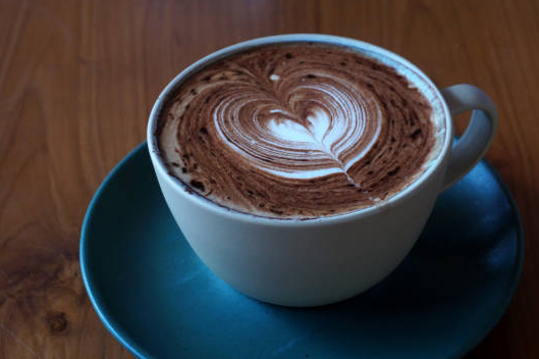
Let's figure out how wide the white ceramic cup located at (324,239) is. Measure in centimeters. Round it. ~10 centimeters.
